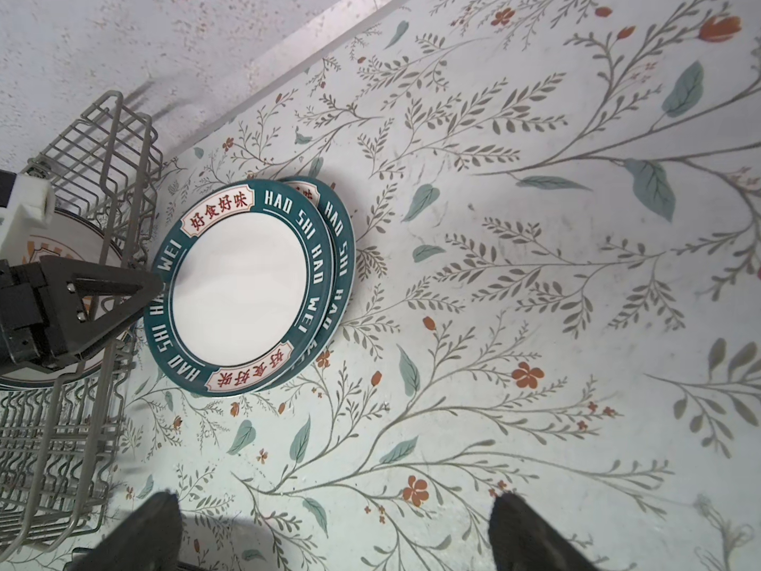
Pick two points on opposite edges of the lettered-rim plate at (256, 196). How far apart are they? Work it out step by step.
True size ≈ 17.9 cm
Opposite edges: (223, 396), (258, 179)
Size in the image = √((258 − 223)² + (396 − 179)²) = 220 px
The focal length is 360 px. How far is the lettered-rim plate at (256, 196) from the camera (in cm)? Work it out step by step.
Distance from the camera = focal length × true size / size in the image = 360 × 17.9 / 220 = 29.3 cm
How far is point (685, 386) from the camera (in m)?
0.164
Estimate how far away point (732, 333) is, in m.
0.160
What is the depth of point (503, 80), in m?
0.254
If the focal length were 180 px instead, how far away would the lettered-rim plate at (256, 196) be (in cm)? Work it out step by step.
Distance from the camera = focal length × true size / size in the image = 180 × 17.9 / 220 = 14.6 cm
